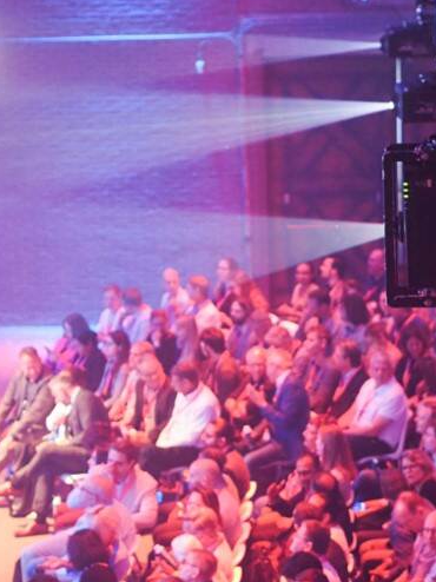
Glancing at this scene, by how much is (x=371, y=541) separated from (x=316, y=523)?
1352 mm

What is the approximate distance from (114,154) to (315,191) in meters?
1.86

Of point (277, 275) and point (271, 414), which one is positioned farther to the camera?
point (277, 275)

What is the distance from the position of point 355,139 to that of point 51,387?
8.62 m

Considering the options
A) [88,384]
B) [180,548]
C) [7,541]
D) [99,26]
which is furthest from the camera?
[99,26]

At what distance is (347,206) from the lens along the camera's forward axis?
2103cm

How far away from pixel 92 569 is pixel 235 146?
11.4 m

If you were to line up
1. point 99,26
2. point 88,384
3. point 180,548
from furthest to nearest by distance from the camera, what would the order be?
point 99,26, point 88,384, point 180,548

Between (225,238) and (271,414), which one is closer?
(271,414)

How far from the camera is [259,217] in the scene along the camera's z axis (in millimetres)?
20639

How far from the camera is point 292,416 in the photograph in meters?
12.1

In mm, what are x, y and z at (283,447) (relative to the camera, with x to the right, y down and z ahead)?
(326, 779, 12124)

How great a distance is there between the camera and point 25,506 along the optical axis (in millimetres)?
12268

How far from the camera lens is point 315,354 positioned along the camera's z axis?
12.9 meters

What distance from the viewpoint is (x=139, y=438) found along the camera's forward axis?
12.6 metres

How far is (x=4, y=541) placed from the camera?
458 inches

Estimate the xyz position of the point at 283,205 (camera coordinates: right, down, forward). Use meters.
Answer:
(0.56, -0.73, 20.88)

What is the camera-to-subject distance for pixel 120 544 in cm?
982

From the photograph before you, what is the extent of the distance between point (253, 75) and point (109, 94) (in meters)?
1.27

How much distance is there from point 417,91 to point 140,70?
12.1 meters

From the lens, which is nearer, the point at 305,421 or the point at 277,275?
the point at 305,421

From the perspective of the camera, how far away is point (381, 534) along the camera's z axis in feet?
36.1

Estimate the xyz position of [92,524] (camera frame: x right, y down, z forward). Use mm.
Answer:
(-498, 928, 9650)
